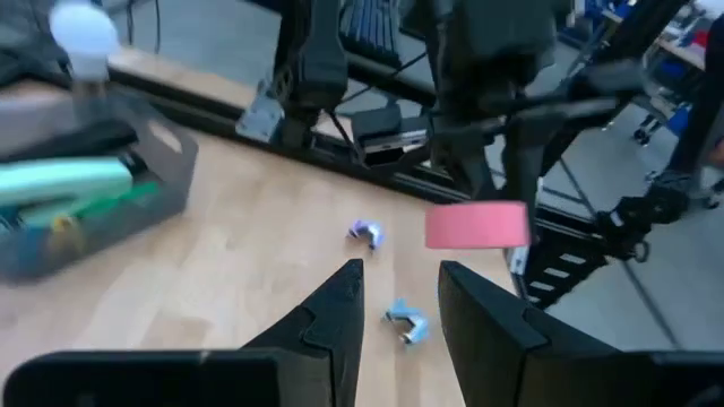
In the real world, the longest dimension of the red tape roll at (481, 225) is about 58 millimetres.
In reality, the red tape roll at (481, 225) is 26 millimetres wide.
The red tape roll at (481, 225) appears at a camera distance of 205 millimetres.
